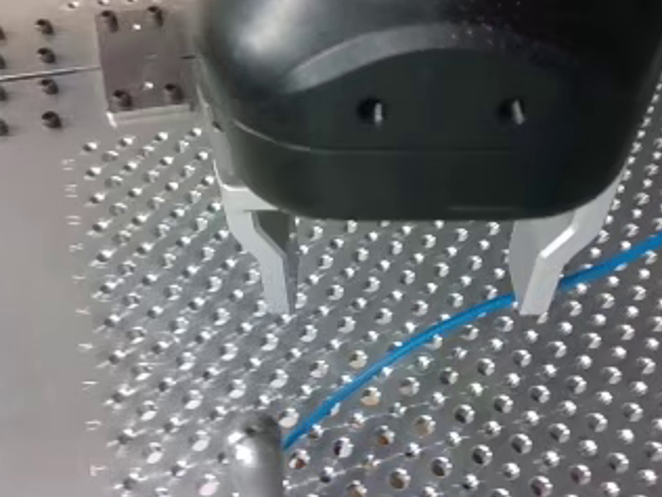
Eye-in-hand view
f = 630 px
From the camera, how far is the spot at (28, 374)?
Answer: Roughly 29.8 centimetres from the viewpoint.
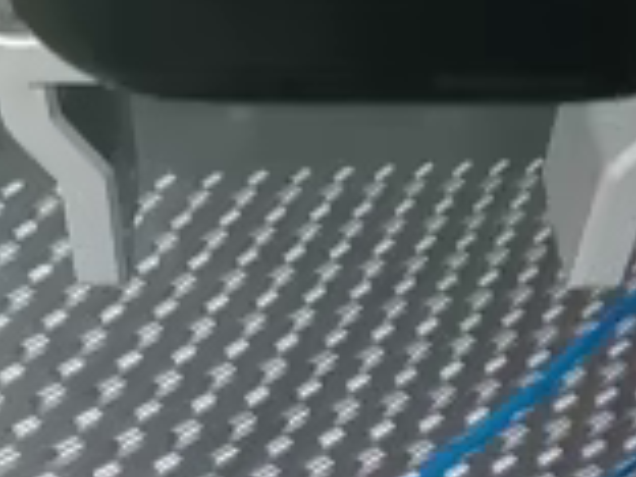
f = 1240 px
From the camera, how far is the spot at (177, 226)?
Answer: Roughly 45.7 centimetres from the viewpoint.
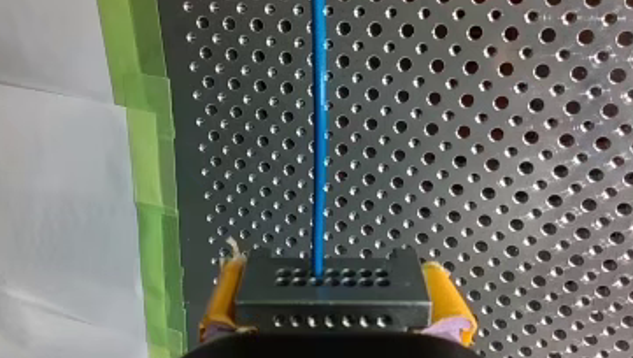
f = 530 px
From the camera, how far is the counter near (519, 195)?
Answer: Roughly 34.7 centimetres from the viewpoint.
